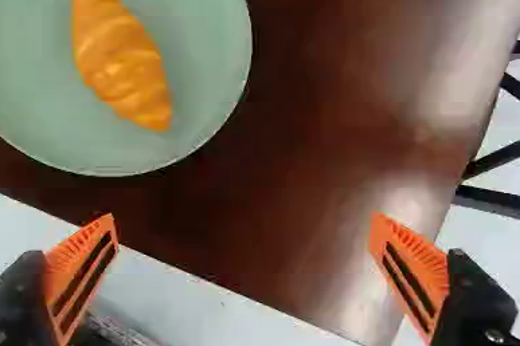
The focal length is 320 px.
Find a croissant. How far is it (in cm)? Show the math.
Location: (117, 58)
Edge pixels: (71, 6), (171, 117)
Size in pixels = √((171 − 71)² + (117 − 6)²) = 149 px
Real size ≈ 12.2 cm
Depth = focal length × real size / size in pixels = 320 × 12.2 / 149 = 26.2 cm
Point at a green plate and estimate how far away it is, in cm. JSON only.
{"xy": [10, 43], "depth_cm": 27.4}
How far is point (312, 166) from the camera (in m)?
0.340
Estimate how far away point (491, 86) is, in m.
0.382
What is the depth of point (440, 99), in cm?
36.9
